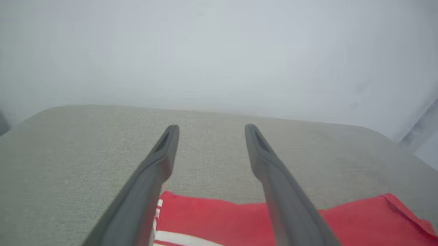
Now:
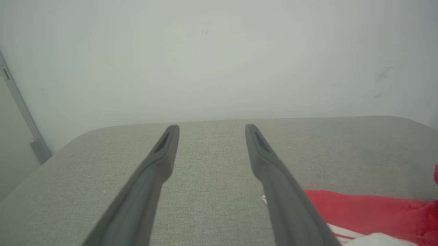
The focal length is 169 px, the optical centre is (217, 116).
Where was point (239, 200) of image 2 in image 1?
[218, 203]
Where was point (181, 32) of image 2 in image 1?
[172, 10]
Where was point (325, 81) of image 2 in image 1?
[311, 85]
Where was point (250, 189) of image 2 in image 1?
[231, 191]
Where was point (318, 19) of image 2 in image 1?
[315, 23]
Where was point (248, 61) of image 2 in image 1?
[240, 54]
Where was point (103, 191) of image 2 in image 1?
[64, 181]
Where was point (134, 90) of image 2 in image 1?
[111, 66]
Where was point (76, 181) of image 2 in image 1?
[32, 166]
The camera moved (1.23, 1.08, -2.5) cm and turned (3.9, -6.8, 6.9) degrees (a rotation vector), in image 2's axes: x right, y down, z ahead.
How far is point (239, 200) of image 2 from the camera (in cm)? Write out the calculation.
Match in image 1: (218, 203)
Lens distortion: small
With the camera's turn undone = (218, 203) rotated by (-3.9, 6.8, -6.9) degrees = (250, 217)
Parallax in y = 217 - 200 = 17 px
Pixels from centre = 217 - 116 = 101 px
Depth = (focal length · move down - pixels from centre · move ahead) / parallax = (169 · 1.08 - 101 · (-2.5)) / 17 = (182.52 - (-252.5)) / 17 = 435.02 / 17 = 25.6 cm
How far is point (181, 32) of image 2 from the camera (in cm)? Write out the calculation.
Match in image 1: (172, 10)
Lens distortion: small
With the camera's turn undone = (172, 10) rotated by (-3.9, 6.8, -6.9) degrees = (183, 32)
Parallax in x = 183 - 181 = 2 px, too small to triangulate
Depth ≈ 56.2 cm
